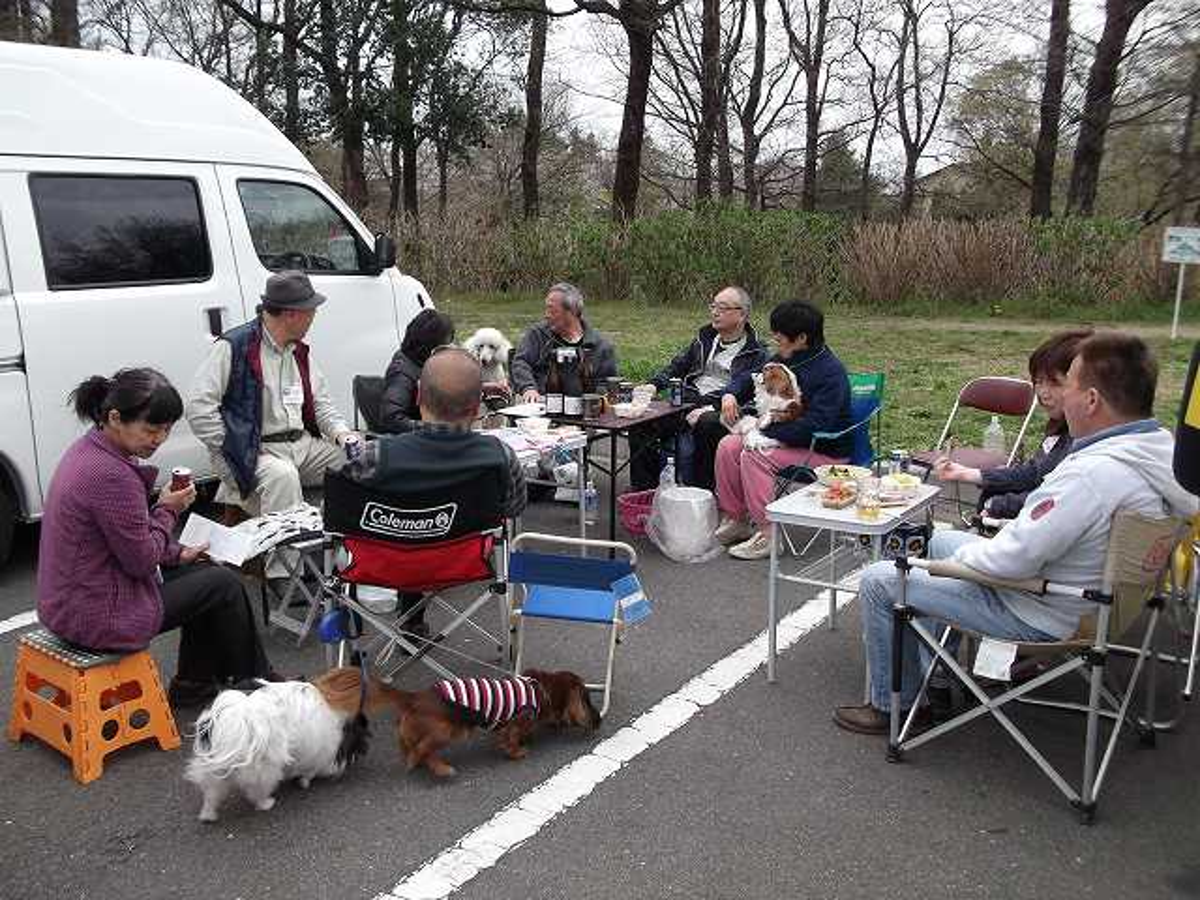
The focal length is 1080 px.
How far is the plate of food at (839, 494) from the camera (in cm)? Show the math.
Edges: (820, 496), (857, 496)
Actual size ≈ 13.8 cm
Apparent size = 857 − 820 = 37 px
Depth = focal length × actual size / apparent size = 1080 × 13.8 / 37 = 402.8 cm
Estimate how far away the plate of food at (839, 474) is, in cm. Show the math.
Edges: (815, 473), (872, 473)
Actual size ≈ 22.8 cm
Apparent size = 872 − 815 = 57 px
Depth = focal length × actual size / apparent size = 1080 × 22.8 / 57 = 432.0 cm
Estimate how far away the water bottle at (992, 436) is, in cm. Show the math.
Edges: (994, 415), (994, 452)
Actual size ≈ 20.2 cm
Apparent size = 452 − 415 = 37 px
Depth = focal length × actual size / apparent size = 1080 × 20.2 / 37 = 589.6 cm
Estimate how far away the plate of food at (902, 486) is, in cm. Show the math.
Edges: (879, 488), (919, 488)
Actual size ≈ 15.4 cm
Apparent size = 919 − 879 = 40 px
Depth = focal length × actual size / apparent size = 1080 × 15.4 / 40 = 415.8 cm
